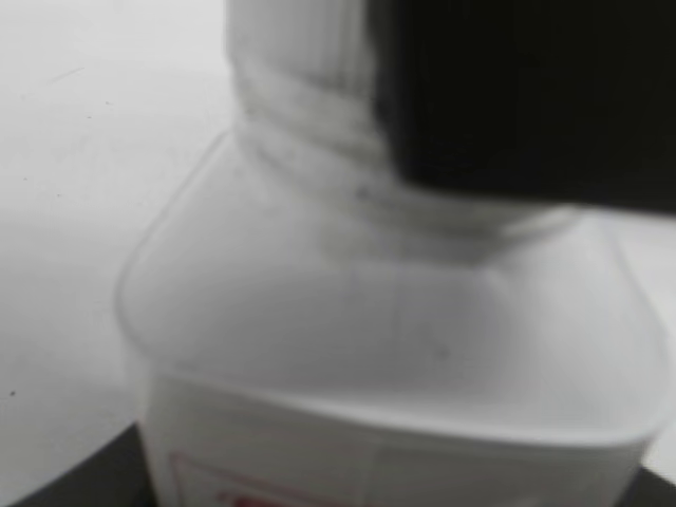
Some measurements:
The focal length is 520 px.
1. How far is the surface at [80, 360] to the surface at [8, 472] in cm?
4.1 cm
2. the depth at the surface at [1, 280] in cm?
21.0 cm
3. From the camera's point of view, is the surface at [45, 277] more than 40 cm away?
No
4. What's the camera's distance to the surface at [8, 472] in cm?
17.0 cm
5. Estimate the camera's range to the surface at [80, 360]. (in cm)
19.5 cm
6. distance the surface at [1, 280] and the surface at [45, 277]
(in cm)
1.6 cm
